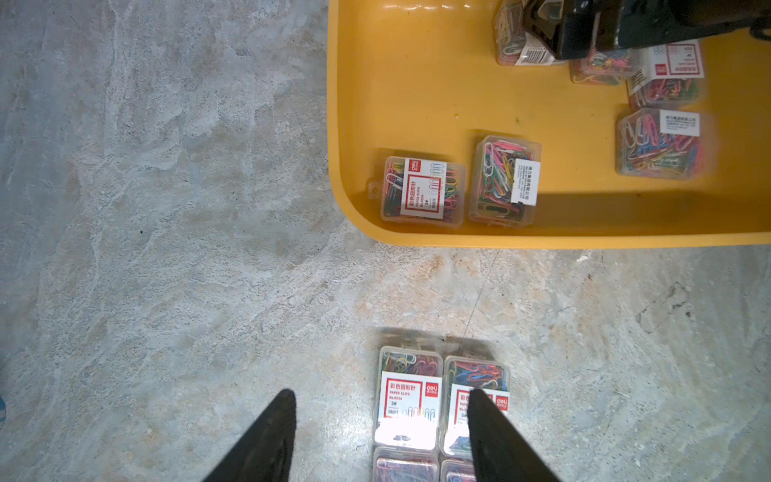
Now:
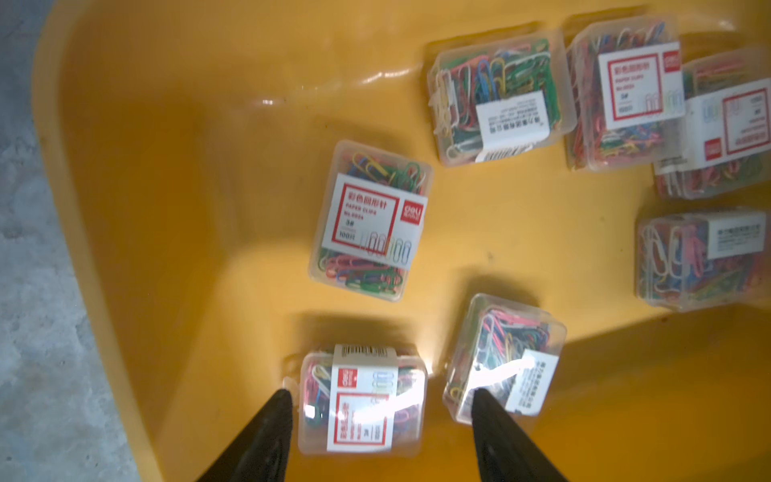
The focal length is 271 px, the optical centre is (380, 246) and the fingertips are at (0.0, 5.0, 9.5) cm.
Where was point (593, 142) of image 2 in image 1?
[586, 61]
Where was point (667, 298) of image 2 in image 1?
[636, 166]
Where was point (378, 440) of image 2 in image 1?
[434, 210]
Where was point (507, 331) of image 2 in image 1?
[503, 154]
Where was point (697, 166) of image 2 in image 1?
[651, 78]
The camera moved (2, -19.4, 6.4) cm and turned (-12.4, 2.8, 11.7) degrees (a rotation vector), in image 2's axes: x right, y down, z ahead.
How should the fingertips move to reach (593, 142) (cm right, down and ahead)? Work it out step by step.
Match in image 1: (586, 61)
Lens distortion: small
Corrected for the turn = (586, 61) rotated by (12.4, -2.8, -11.7) degrees = (553, -80)
Shift in y = -80 - 142 = -222 px
Pixels from centre = -80 - 246 = -326 px
Depth = (focal length × move down - pixels from centre × move ahead) / shift = (271 × (-19.4) - (-326) × 6.4) / (-222) = (-5257.4 - (-2086.4)) / (-222) = -3171 / (-222) = 14.3 cm
Right of the camera ≈ 11.3 cm
Down from the camera ≈ -5.1 cm
From the fingertips = (right, down, depth) - fingertips = (11.3, -5.1, 14.3) - (0.0, 5.0, 9.5) = (11.3, -10.1, 4.8) cm
If I closed now, would that point be between the fingertips? no
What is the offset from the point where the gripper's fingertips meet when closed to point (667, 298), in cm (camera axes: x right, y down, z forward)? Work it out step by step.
Match in image 1: (636, 166)
Lens distortion: small
Corrected for the turn = (636, 166) rotated by (12.4, -2.8, -11.7) degrees = (611, 48)
Shift in y = 48 - 298 = -250 px
Pixels from centre = 48 - 246 = -198 px
Depth = (focal length × move down - pixels from centre × move ahead) / shift = (271 × (-19.4) - (-198) × 6.4) / (-250) = (-5257.4 - (-1267.2)) / (-250) = -3990.2 / (-250) = 16.0 cm
Right of the camera ≈ 17.1 cm
Down from the camera ≈ 2.9 cm
From the fingertips = (right, down, depth) - fingertips = (17.1, 2.9, 16.0) - (0.0, 5.0, 9.5) = (17.1, -2.1, 6.5) cm
If I closed now, would that point be between the fingertips? no
